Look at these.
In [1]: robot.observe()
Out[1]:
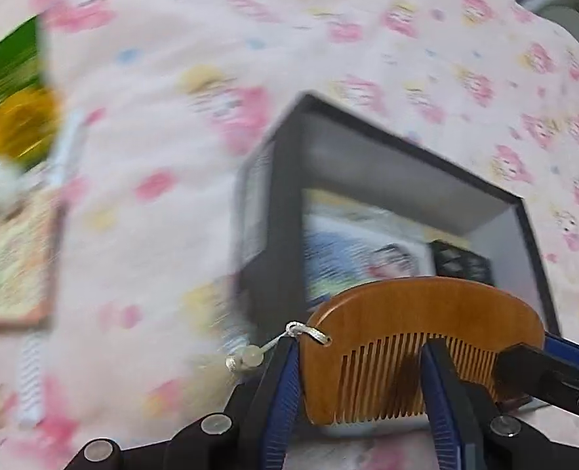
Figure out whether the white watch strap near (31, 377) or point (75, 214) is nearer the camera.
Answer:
The white watch strap near (31, 377) is nearer.
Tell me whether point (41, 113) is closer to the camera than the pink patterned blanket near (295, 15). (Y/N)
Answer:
Y
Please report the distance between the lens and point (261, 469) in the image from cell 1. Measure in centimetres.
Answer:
7.1 cm from the camera.
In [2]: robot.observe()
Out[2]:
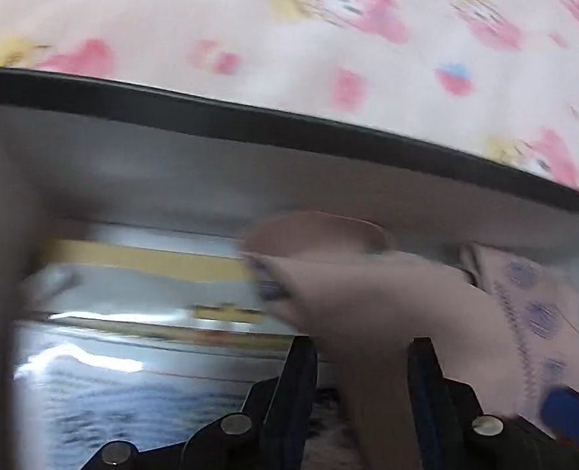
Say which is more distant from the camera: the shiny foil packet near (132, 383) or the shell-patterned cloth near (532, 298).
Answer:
The shell-patterned cloth is further.
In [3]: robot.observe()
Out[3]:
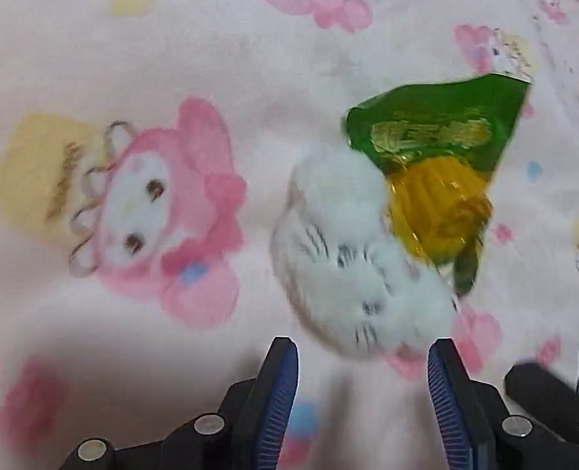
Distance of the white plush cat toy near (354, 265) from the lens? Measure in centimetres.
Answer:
15.4 cm.
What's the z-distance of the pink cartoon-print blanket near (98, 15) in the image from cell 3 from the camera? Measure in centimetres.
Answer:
12.9 cm or so.
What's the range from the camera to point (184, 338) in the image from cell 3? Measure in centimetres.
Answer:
Around 14.2 cm.
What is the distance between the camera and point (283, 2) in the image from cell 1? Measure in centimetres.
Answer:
55.1 cm.
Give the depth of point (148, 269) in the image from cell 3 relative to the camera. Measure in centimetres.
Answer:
Approximately 14.4 cm.
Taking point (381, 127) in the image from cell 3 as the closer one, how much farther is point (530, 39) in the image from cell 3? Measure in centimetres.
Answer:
Estimated 9.4 cm.
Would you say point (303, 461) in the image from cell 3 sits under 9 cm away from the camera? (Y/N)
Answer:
N
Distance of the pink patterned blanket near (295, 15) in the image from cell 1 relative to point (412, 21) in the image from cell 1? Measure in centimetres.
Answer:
It's about 28.2 cm.
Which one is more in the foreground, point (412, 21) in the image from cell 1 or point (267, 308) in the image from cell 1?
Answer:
Point (267, 308) in the image from cell 1, I think.
